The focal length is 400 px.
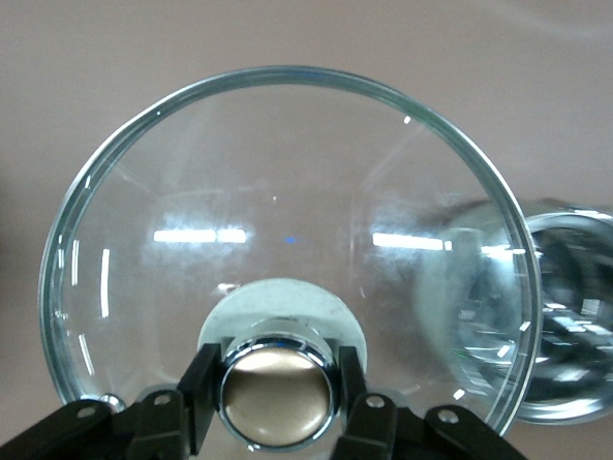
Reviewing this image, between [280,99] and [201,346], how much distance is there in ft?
0.384

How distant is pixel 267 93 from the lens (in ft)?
0.620

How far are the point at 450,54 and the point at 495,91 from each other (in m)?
0.078

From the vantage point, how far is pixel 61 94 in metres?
0.534

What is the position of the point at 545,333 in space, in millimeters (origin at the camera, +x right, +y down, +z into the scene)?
(286, 124, 479)

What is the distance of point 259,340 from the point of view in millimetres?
138

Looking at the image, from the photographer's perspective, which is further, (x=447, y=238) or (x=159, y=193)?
(x=447, y=238)

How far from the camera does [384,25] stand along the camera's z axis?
1.692ft

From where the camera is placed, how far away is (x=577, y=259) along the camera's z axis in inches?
18.14

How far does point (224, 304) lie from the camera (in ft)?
0.519

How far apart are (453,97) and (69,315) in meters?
0.501

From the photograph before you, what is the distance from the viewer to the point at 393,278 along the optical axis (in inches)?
9.68

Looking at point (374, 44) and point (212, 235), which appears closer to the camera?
point (212, 235)

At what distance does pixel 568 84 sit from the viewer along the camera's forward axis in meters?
0.521

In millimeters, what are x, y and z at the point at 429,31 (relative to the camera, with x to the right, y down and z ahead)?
(159, -257, 516)

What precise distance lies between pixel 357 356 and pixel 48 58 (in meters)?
0.594

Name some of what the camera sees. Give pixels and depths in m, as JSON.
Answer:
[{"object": "lid", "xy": [279, 214], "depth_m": 0.217}, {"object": "pot", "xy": [580, 328], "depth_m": 0.470}]

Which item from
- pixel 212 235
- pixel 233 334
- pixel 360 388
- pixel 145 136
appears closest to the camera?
pixel 360 388
